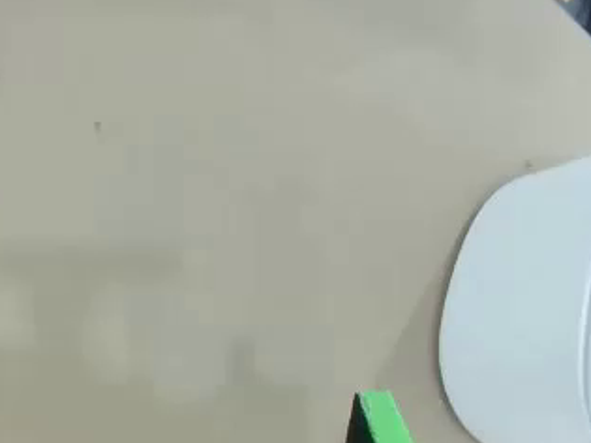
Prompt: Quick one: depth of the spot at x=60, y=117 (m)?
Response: The depth is 0.240 m.

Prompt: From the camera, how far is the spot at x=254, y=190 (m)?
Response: I'd say 0.262 m.

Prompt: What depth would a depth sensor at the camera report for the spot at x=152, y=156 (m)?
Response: Estimated at 0.250 m.

